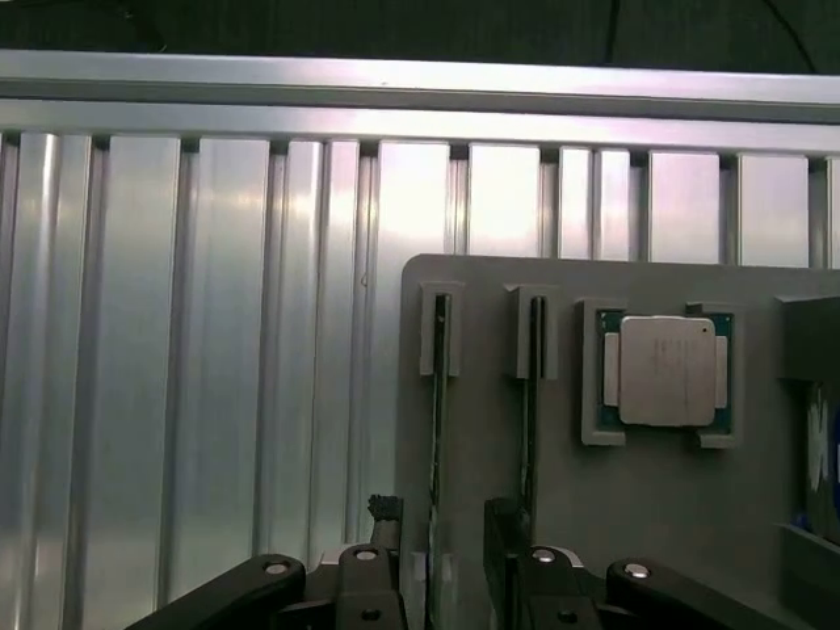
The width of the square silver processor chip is 3.7 centimeters.
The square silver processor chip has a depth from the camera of 20.0 centimeters.
